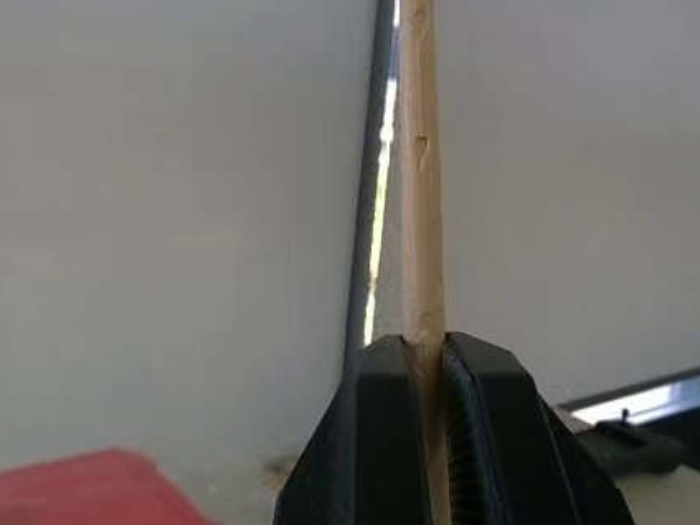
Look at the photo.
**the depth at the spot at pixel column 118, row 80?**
56.3 cm

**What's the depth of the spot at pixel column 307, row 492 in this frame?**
6.6 cm

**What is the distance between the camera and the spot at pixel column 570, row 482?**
6.4 cm

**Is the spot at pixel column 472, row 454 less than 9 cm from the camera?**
yes

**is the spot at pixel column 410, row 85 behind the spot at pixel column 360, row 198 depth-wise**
no

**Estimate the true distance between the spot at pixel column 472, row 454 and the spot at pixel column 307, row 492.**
1.8 cm

